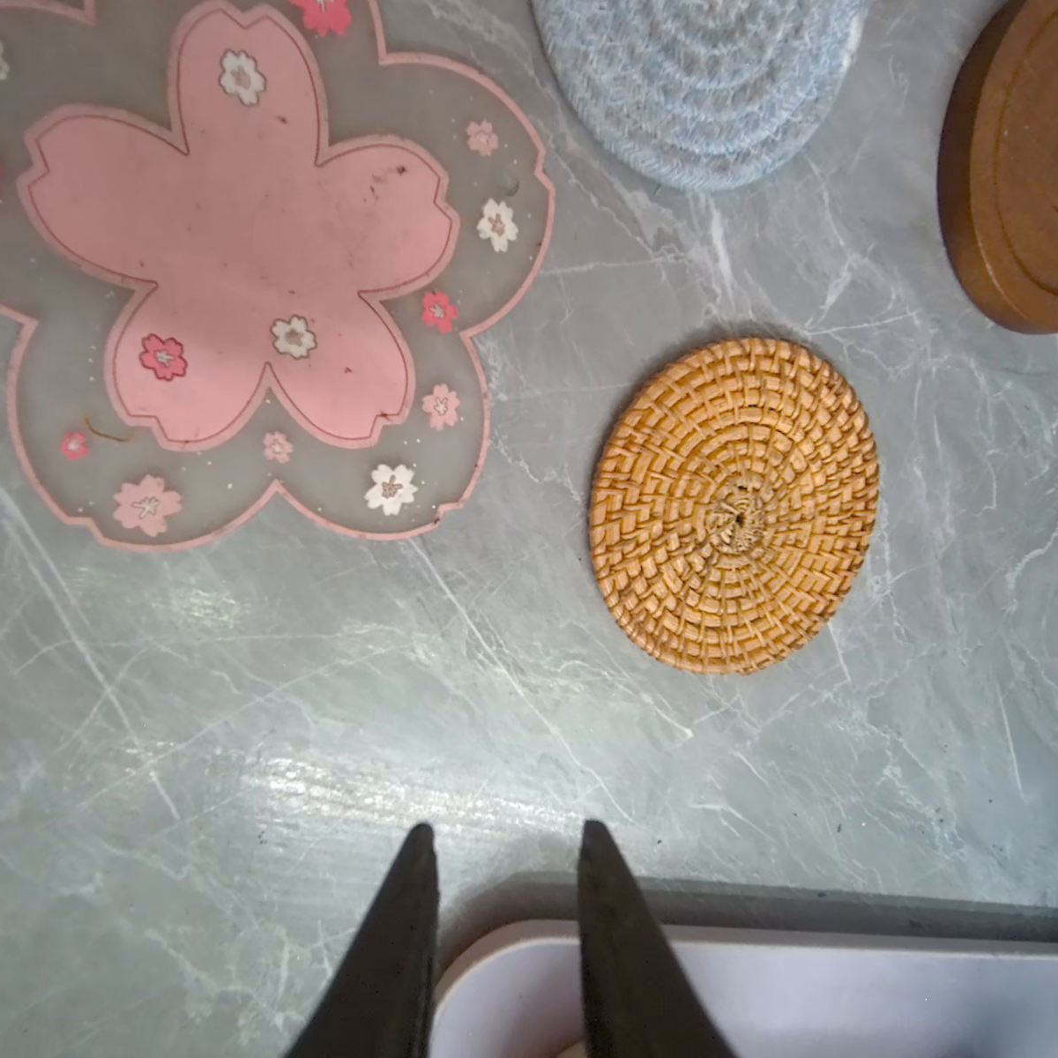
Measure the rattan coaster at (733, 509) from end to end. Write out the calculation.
True size ≈ 10.5 cm
Opposite edges: (734, 340), (734, 672)
Size in the image = 672 - 340 = 332 px
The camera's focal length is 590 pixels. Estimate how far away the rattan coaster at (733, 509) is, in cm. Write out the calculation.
Depth = focal length * true size / size in the image = 590 * 10.5 / 332 = 18.7 cm
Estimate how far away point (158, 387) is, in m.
0.151
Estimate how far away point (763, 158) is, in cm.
17.6
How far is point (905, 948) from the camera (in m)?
0.247
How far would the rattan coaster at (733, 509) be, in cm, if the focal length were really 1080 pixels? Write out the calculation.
Depth = focal length * true size / size in the image = 1080 * 10.5 / 332 = 34.2 cm
